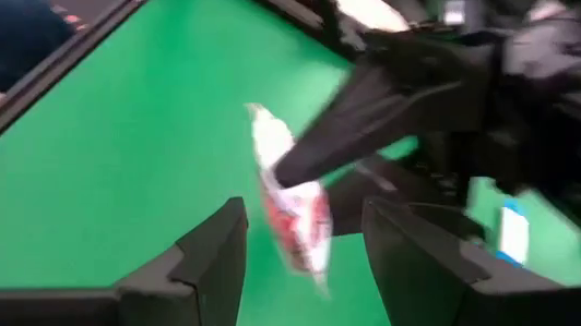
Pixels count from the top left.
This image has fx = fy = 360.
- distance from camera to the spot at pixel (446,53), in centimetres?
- approx. 12.9 cm
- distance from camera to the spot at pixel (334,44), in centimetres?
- approx. 51.3 cm
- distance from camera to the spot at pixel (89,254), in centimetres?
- approx. 26.6 cm
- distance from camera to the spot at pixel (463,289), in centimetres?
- approx. 6.2 cm
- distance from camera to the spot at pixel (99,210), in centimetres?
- approx. 28.4 cm
